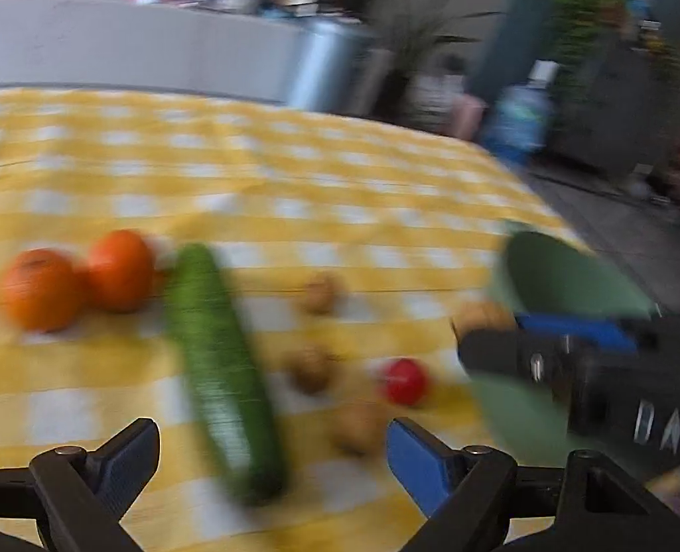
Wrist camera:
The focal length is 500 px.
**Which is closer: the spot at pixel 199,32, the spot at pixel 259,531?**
the spot at pixel 259,531

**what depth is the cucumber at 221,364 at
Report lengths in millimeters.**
206 mm

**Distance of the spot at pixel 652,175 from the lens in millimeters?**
3561 mm

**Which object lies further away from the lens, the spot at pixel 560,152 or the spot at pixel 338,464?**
the spot at pixel 560,152

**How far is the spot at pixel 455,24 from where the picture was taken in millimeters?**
2196 mm

